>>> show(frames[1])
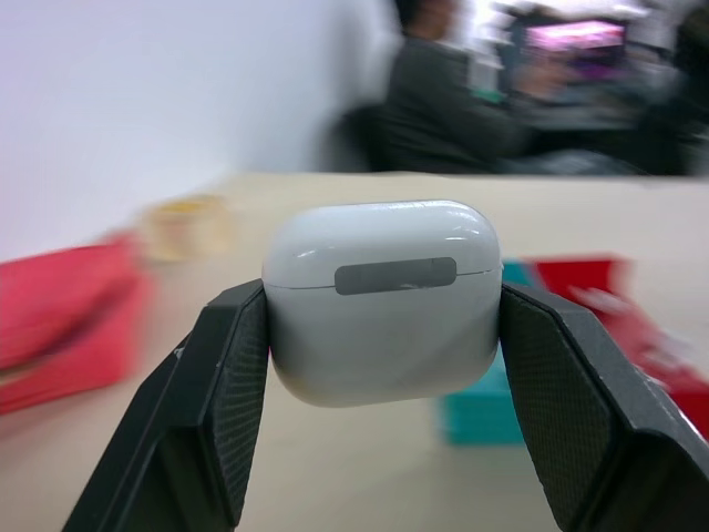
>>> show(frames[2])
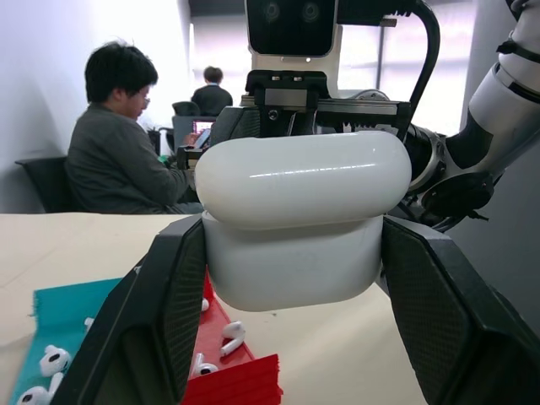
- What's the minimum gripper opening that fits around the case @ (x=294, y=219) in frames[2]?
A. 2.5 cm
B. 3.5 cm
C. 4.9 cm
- C.
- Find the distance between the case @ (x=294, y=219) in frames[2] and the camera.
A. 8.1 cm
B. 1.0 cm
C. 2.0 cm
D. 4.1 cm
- A.
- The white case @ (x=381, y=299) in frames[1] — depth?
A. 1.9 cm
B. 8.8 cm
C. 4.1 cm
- B.
